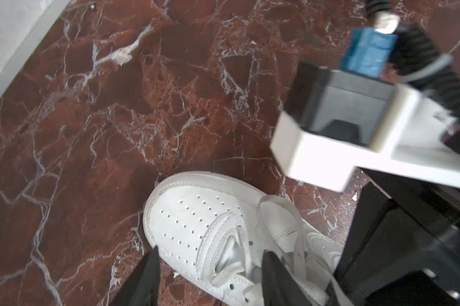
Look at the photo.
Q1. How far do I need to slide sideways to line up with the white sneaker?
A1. Right by 0.4 cm

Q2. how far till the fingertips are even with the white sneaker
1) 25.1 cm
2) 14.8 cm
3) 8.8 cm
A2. 3) 8.8 cm

